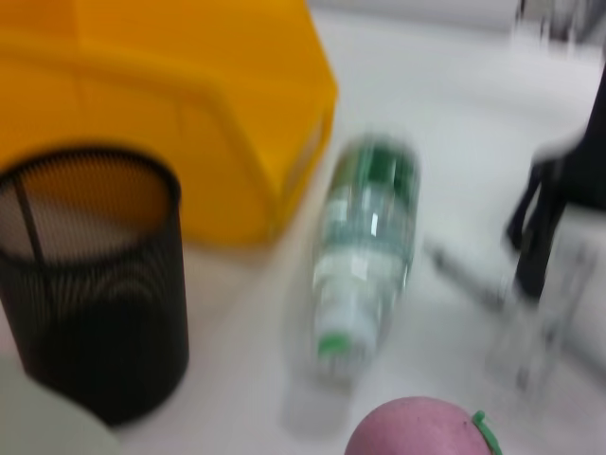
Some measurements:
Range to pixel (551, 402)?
Around 12.1 inches.

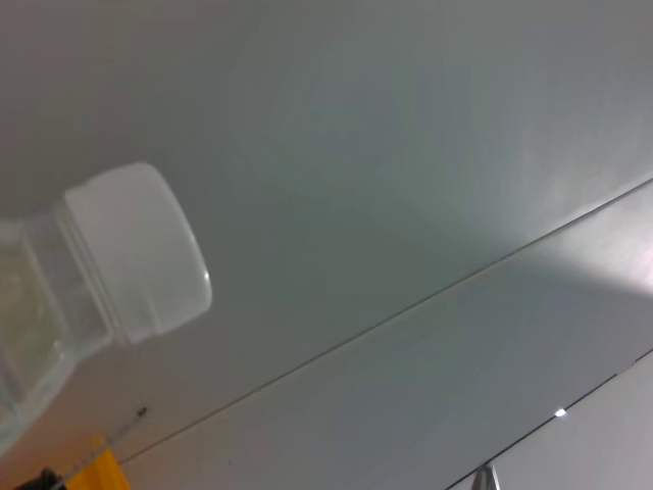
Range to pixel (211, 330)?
Around 20.7 inches.

